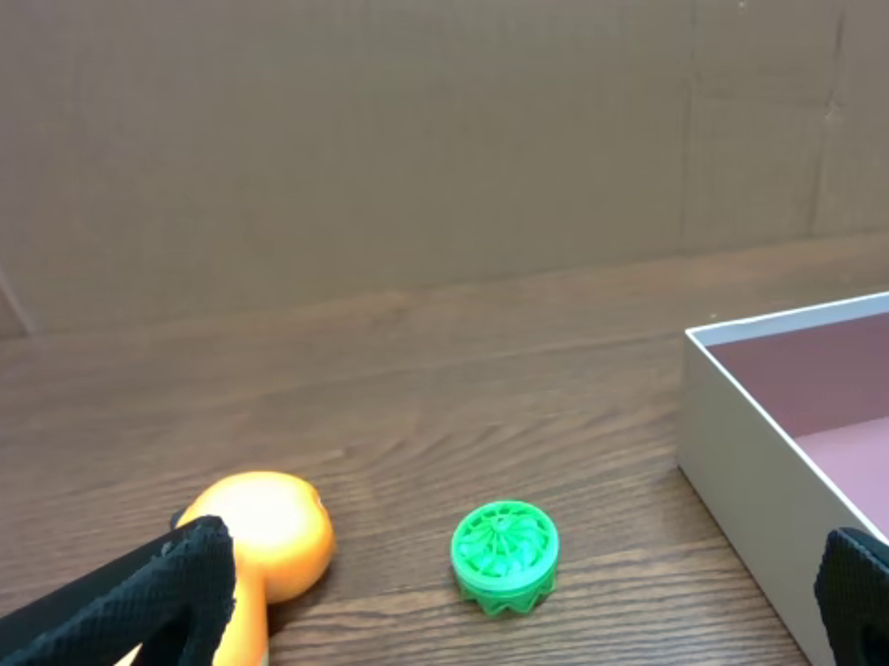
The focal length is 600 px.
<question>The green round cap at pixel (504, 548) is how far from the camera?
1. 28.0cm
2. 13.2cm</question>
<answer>1.</answer>
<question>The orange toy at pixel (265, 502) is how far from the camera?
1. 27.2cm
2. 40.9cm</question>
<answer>1.</answer>
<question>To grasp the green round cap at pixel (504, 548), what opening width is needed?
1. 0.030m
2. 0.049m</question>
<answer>2.</answer>
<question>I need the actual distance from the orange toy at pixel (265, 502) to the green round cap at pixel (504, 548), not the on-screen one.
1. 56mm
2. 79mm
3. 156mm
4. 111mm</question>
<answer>4.</answer>
